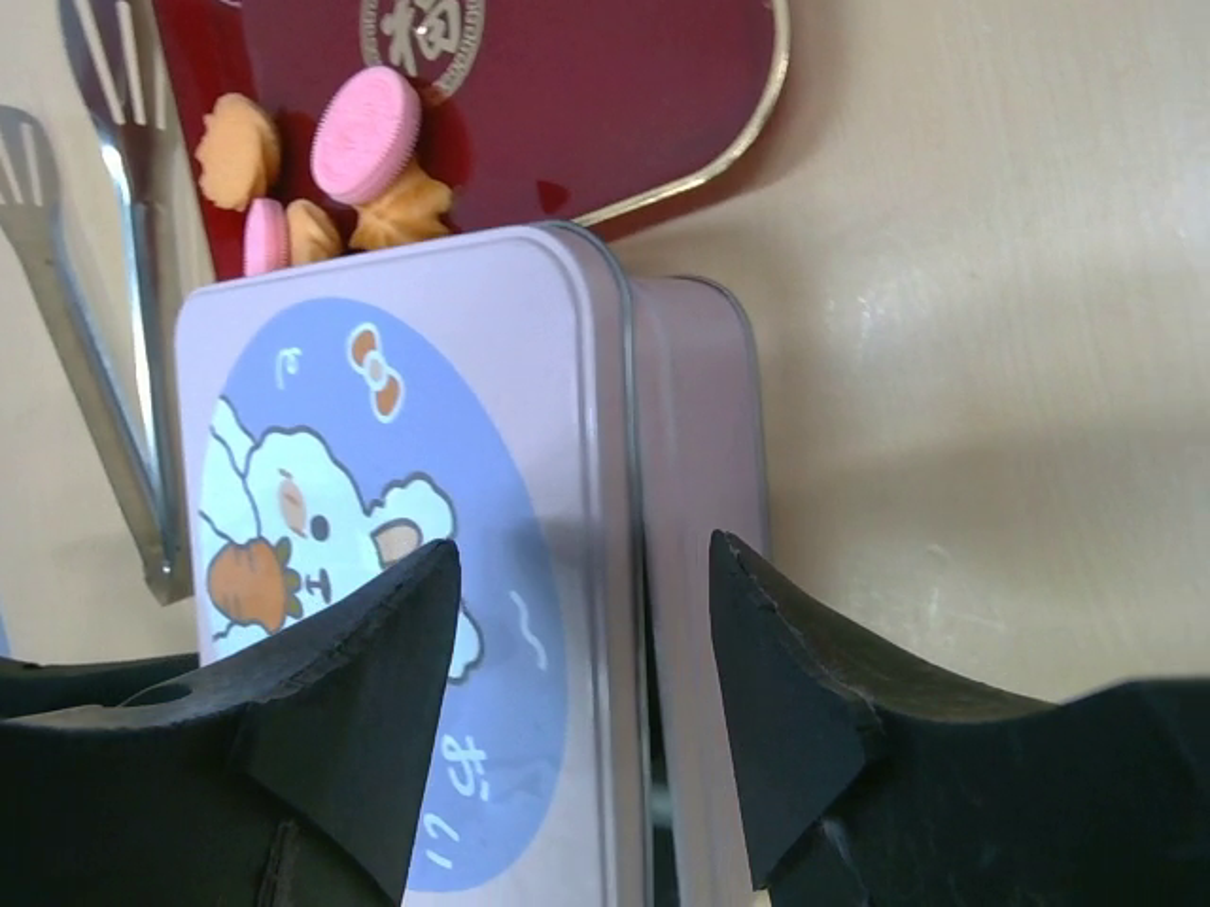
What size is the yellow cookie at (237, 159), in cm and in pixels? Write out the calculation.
Actual size ~ 3.9 cm
Endpoints: (223, 208), (254, 103)
Apparent size = sqrt((254 - 223)**2 + (208 - 103)**2) = 109 px
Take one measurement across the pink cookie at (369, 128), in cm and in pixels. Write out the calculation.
Actual size ~ 4.3 cm
Endpoints: (331, 197), (400, 76)
Apparent size = sqrt((400 - 331)**2 + (197 - 76)**2) = 139 px
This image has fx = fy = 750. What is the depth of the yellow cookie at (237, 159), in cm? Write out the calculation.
Depth = focal length * actual size / apparent size = 750 * 3.9 / 109 = 26.8 cm
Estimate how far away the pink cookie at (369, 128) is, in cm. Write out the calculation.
Depth = focal length * actual size / apparent size = 750 * 4.3 / 139 = 23.2 cm
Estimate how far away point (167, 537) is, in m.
0.358
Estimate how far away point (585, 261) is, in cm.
14.6
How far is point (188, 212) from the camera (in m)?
0.319
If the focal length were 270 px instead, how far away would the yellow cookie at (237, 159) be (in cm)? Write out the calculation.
Depth = focal length * actual size / apparent size = 270 * 3.9 / 109 = 9.7 cm
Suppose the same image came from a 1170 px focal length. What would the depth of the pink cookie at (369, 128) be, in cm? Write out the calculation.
Depth = focal length * actual size / apparent size = 1170 * 4.3 / 139 = 36.2 cm
